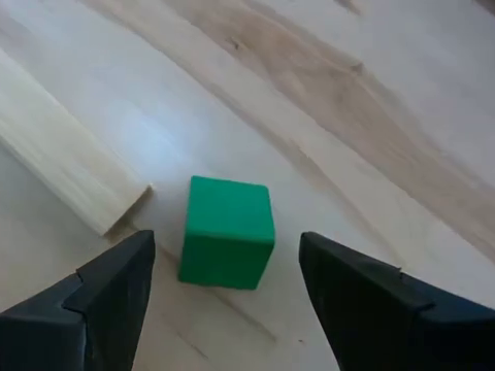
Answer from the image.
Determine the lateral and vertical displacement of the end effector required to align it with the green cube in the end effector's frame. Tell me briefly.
About 1mm left and 3mm up.
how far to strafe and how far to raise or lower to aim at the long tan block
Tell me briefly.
Jog 65mm left and 24mm up.
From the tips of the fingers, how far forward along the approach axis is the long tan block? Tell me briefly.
22mm forward.
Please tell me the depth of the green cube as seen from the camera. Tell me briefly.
110mm, roughly.
